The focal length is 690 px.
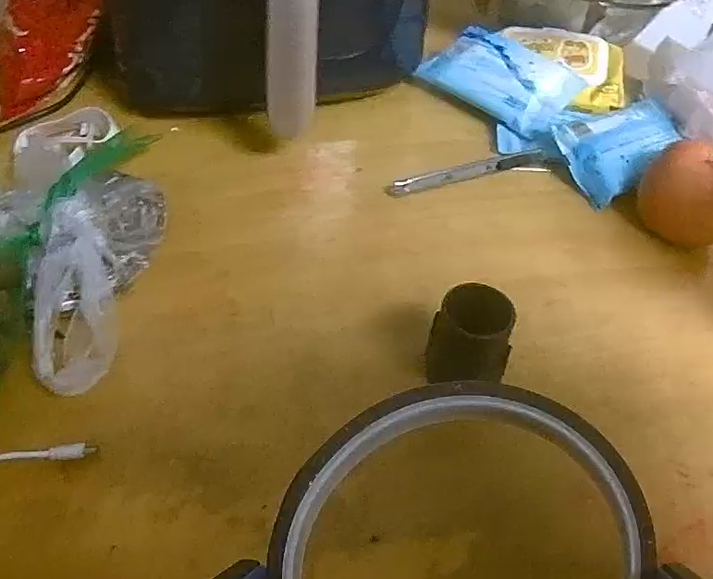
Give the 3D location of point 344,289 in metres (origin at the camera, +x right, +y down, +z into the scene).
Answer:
(-0.007, 0.000, 0.411)

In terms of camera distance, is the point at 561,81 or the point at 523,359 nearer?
the point at 523,359

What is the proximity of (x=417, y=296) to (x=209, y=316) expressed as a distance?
12.3 cm

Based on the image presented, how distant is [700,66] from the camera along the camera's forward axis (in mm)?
482

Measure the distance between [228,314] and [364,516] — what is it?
14.6cm

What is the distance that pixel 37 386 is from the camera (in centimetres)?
35.0

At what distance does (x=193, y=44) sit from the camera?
478 millimetres

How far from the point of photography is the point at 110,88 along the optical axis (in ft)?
1.857

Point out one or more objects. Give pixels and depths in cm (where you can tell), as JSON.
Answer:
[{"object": "white cable", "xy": [65, 454]}, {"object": "wooden table", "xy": [281, 315], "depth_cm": 39.5}, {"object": "pale inner ring", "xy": [318, 501]}]

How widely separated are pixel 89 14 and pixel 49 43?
0.042 metres

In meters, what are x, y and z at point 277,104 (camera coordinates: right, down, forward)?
(-0.055, -0.125, 0.451)

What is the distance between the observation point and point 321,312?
39.8 centimetres

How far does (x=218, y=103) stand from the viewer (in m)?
0.522

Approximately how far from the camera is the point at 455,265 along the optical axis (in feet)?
1.419

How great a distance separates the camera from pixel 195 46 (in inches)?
18.88

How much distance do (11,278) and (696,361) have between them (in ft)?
1.368

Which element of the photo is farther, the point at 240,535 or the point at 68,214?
the point at 68,214
